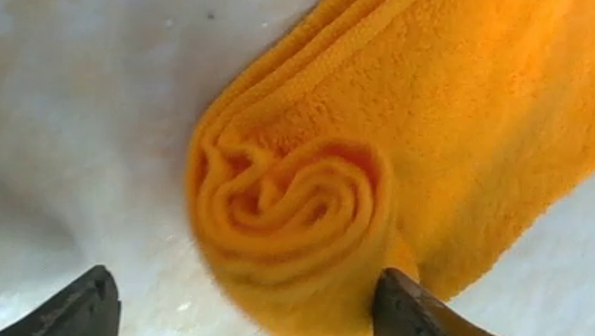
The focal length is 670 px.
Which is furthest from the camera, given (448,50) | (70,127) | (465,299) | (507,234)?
(465,299)

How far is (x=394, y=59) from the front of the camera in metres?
0.166

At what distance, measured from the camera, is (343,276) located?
0.162m

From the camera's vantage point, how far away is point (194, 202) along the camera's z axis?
0.506ft

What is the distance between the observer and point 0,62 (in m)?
0.115

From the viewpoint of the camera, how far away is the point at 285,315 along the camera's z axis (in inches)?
6.32

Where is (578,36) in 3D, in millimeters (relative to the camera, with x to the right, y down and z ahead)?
(82, -38, 205)

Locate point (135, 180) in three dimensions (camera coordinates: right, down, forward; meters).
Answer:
(-0.036, 0.003, 0.148)

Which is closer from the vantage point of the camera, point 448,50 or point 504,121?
point 448,50

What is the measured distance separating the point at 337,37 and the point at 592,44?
0.098m

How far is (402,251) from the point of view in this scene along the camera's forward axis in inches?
7.48

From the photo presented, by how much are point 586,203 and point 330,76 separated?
212 millimetres

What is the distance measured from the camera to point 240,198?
0.498 feet

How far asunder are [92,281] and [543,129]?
15.1 centimetres

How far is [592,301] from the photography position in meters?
0.418

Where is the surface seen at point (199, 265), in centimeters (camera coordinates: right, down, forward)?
(-2.6, 2.6, 17.6)

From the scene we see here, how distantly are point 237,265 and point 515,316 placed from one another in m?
0.240

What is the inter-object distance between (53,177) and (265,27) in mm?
56

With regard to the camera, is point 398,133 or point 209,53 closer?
point 209,53

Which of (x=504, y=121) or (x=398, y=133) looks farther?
(x=504, y=121)

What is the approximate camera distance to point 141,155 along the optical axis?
14.5 centimetres

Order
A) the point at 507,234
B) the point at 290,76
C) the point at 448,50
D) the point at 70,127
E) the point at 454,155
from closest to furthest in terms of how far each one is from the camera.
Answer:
the point at 70,127
the point at 290,76
the point at 448,50
the point at 454,155
the point at 507,234

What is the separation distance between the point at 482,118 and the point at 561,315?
9.57 inches
